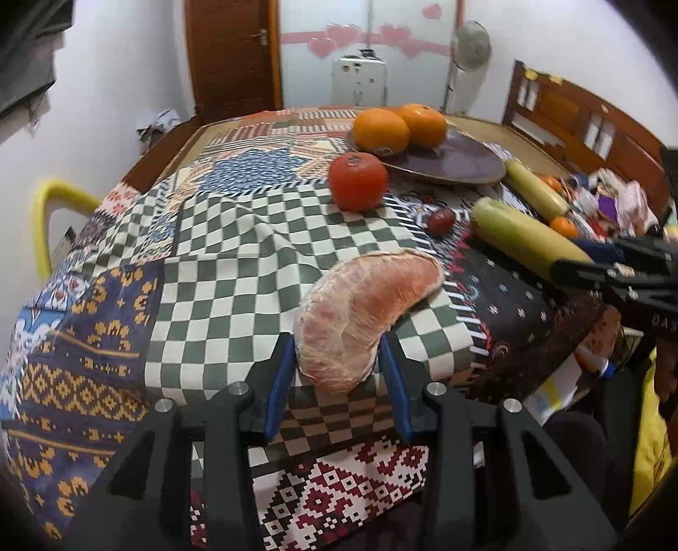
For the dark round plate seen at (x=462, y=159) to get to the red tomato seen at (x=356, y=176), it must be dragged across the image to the left.
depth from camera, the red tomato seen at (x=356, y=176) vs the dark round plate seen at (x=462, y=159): closer
